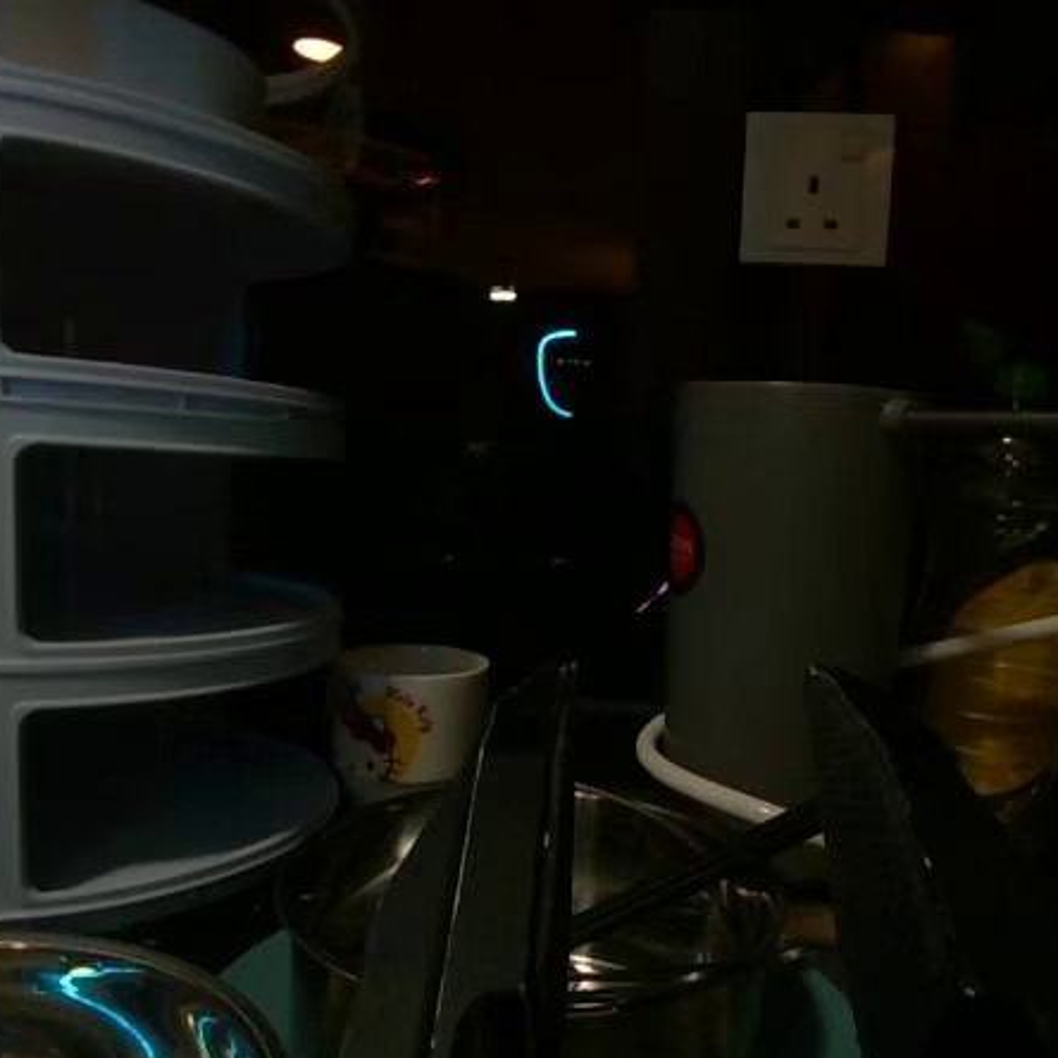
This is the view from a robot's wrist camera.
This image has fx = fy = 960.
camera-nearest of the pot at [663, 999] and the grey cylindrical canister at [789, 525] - The pot.
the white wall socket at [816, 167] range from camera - 53.9 cm.
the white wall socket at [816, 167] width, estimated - 8.1 cm.
